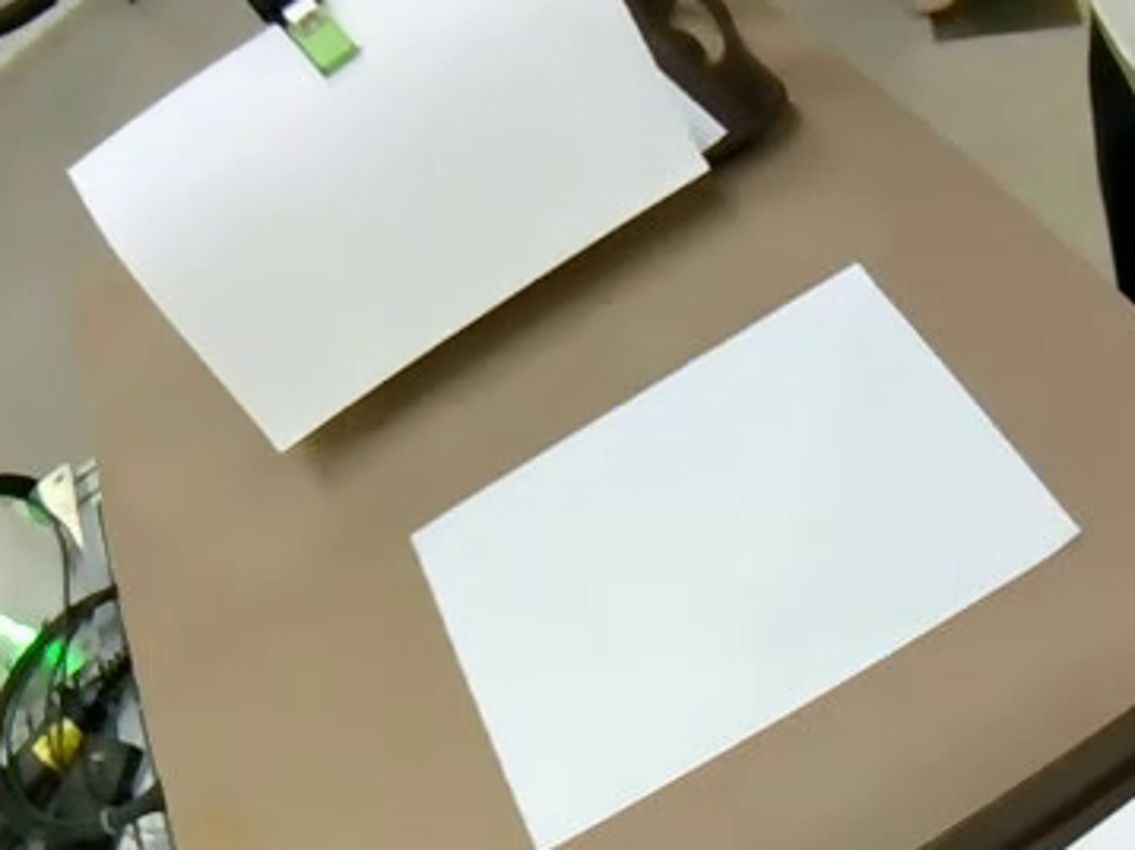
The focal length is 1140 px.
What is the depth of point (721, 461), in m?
0.591
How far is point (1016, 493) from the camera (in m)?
0.527
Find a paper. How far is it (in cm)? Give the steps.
Location: (810, 496)
Opposite edges: (476, 700), (969, 399)
Apparent size = √((969 - 476)² + (700 - 399)²) = 578 px
Real size ≈ 29.4 cm
Depth = focal length · real size / apparent size = 1140 · 29.4 / 578 = 58.0 cm
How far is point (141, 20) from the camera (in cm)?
315.2
